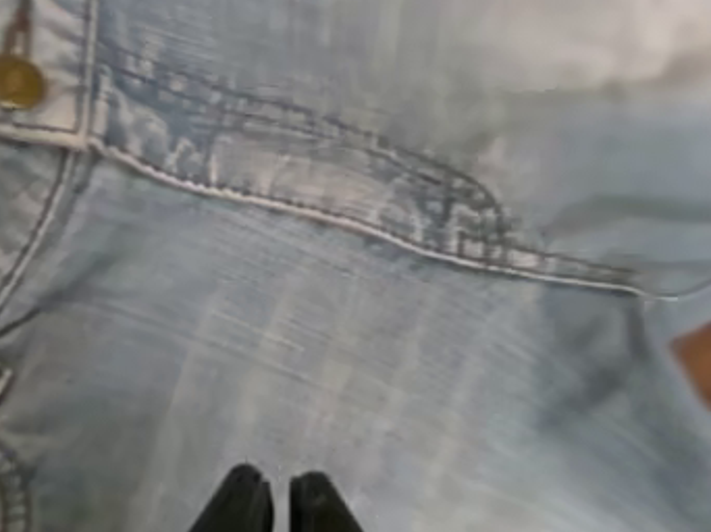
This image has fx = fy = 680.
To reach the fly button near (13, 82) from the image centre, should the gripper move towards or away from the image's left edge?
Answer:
towards
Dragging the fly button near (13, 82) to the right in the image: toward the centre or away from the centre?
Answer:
toward the centre
